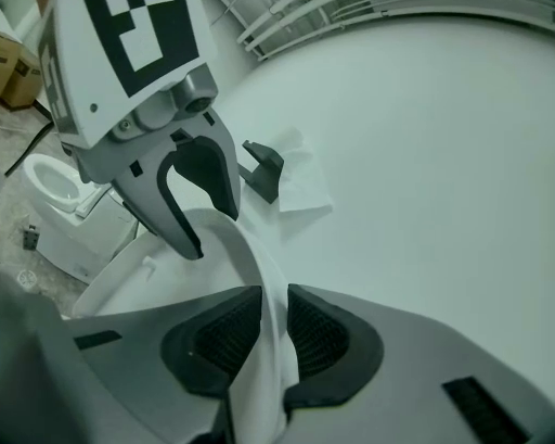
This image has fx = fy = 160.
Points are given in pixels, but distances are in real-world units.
Question: Distance between the spot at pixel (269, 126) and the spot at pixel (246, 77) please
Answer: Roughly 189.4 centimeters.

Question: Tell me the distance from the viewpoint to the spot at pixel (149, 157).
Answer: Roughly 7.7 centimeters.

Question: Between the spot at pixel (149, 157) and the spot at pixel (140, 271), how far is it?
Answer: Roughly 24.6 centimeters.

Question: what depth is the spot at pixel (269, 126) at
Answer: Roughly 59.5 centimeters.

Question: Who is nearer to the camera, the spot at pixel (140, 271) or the spot at pixel (182, 134)?
Answer: The spot at pixel (182, 134).

Question: Taking the spot at pixel (394, 249) as the closer one, how much farther is the spot at pixel (246, 77)?
Answer: Roughly 146.8 centimeters.

Question: From where this photo was taken, how far away is the spot at pixel (293, 215)?
Answer: Roughly 34.6 centimeters.

